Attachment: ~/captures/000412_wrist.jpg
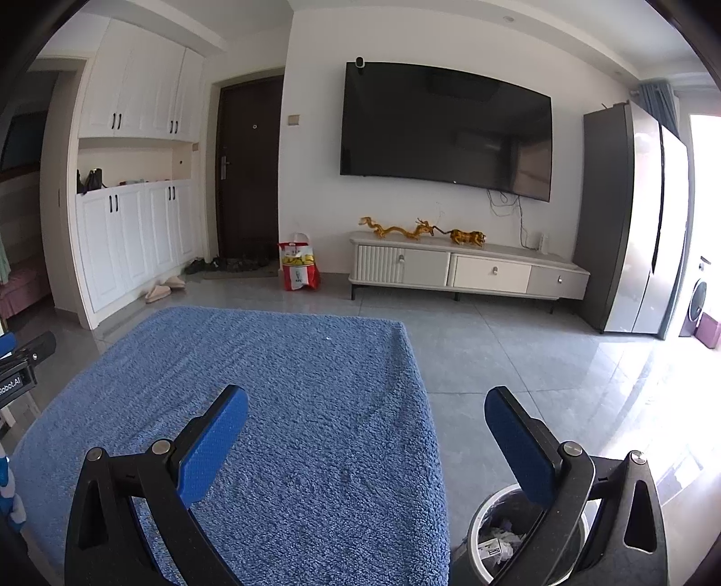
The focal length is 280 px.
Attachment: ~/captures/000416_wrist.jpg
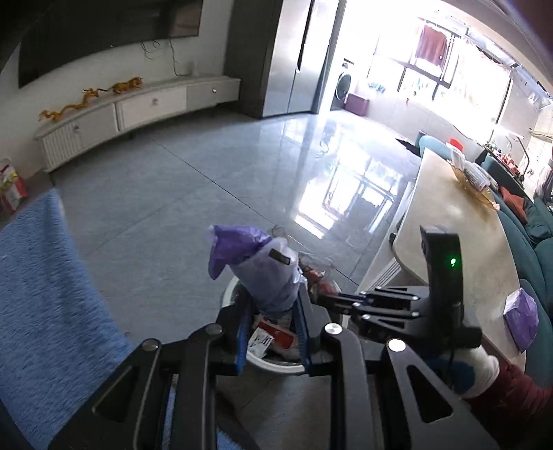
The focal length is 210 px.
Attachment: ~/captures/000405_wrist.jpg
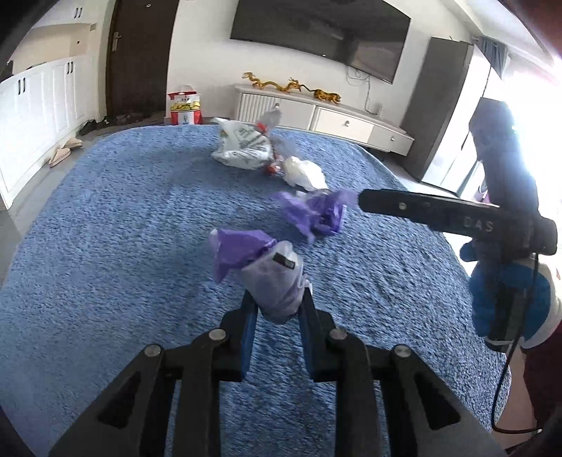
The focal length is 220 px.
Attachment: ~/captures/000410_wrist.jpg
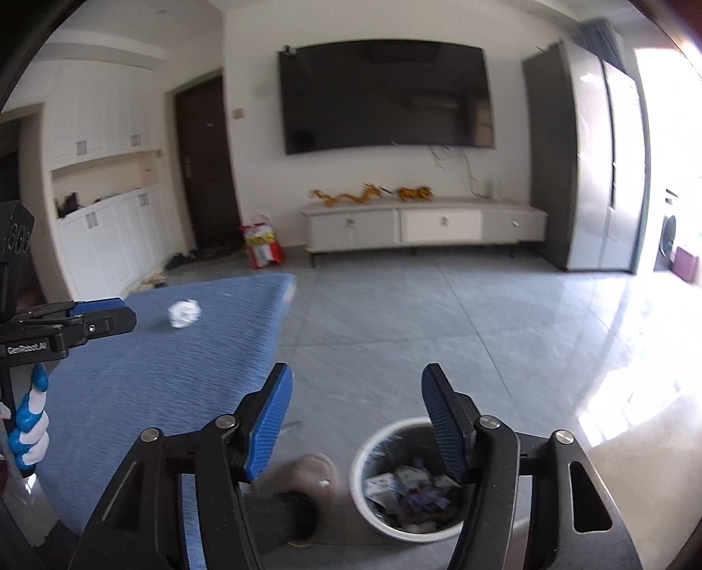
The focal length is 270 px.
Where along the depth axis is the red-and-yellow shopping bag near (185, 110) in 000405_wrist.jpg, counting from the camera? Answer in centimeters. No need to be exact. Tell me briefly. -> Roughly 133cm from the viewpoint.
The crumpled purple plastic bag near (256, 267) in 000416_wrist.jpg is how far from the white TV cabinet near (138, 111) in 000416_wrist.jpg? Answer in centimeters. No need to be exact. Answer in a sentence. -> I get 166cm.
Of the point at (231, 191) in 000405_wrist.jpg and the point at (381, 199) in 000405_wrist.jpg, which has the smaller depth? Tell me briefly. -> The point at (381, 199) in 000405_wrist.jpg, it seems.
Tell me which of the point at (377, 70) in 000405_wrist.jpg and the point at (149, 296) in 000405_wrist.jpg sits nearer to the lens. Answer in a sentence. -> The point at (149, 296) in 000405_wrist.jpg is closer to the camera.
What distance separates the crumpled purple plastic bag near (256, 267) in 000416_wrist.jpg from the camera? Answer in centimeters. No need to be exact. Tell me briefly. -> Estimated at 9cm.
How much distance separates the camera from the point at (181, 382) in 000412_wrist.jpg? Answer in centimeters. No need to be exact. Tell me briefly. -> About 34cm from the camera.
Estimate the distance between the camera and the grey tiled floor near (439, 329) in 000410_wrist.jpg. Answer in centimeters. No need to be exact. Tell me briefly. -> Somewhere near 114cm.
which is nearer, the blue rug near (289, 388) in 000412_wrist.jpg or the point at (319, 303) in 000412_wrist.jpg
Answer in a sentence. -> Pretty sure it's the blue rug near (289, 388) in 000412_wrist.jpg.
